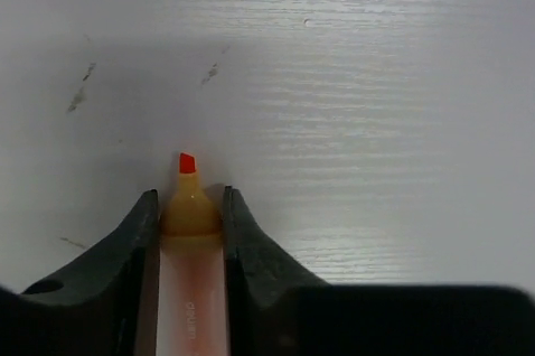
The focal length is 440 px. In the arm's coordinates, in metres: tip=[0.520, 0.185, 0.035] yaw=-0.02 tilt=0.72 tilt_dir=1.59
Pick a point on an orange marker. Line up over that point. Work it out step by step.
Orange marker: at (191, 227)
Going straight down, the gripper lands at: (194, 199)
Gap right in the picture: about -0.001 m
Gap up in the picture: about -0.009 m
Picture right, in the arm's axes = (cos(yaw), sin(yaw)) = (cos(-0.02), sin(-0.02)) = (1.000, -0.020)
Picture up, in the arm's axes = (-sin(yaw), cos(yaw)) = (0.020, 1.000)
Move = gap right * picture right + gap up * picture up = -0.001 * (1.000, -0.020) + (-0.009) * (0.020, 1.000) = (-0.001, -0.009) m
Goal = tip + move = (0.520, 0.185) + (-0.001, -0.009) = (0.519, 0.176) m
Length of the move = sqrt((-0.001)^2 + (-0.009)^2) = 0.009 m
Lined up before moving (within 0.02 m)? 0.009 < 0.02, so yes
